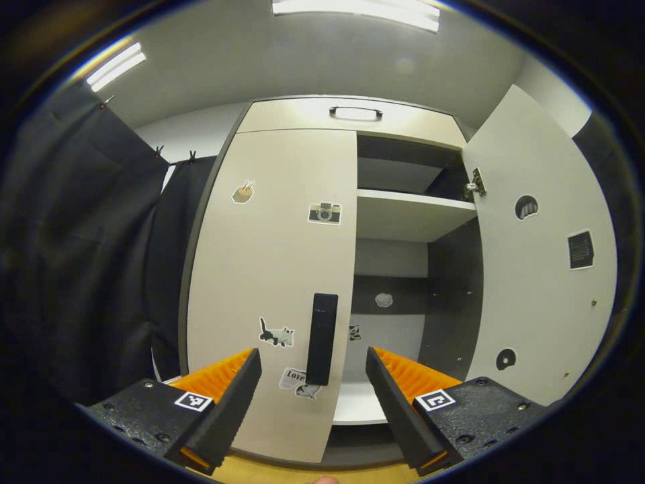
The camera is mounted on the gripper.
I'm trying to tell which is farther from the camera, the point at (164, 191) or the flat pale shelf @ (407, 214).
the point at (164, 191)
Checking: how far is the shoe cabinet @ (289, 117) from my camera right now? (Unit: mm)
397 millimetres
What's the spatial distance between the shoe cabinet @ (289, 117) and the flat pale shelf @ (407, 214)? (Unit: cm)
33.9 centimetres
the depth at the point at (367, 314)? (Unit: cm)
56.1 centimetres
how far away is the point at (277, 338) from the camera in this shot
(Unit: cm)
27.0 centimetres
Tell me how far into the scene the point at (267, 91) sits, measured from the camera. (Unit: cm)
152.2 centimetres
